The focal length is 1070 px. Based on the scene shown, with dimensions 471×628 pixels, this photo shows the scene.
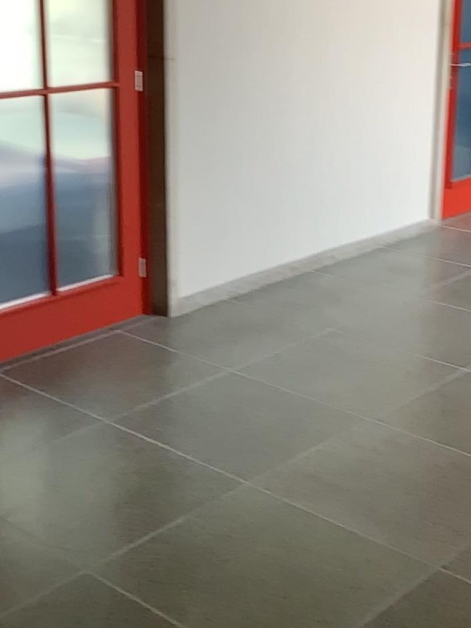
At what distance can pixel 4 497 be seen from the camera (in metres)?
3.37

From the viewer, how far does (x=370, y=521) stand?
3260 mm

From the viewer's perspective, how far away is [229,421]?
12.9 ft

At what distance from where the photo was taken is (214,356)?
454 cm

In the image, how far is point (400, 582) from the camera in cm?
296

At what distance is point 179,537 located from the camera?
10.4ft

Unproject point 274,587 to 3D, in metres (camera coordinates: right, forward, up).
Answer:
(0.10, 2.93, -0.72)

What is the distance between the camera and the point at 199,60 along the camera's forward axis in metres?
4.84

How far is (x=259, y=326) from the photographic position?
4.89m

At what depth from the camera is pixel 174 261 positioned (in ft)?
16.3
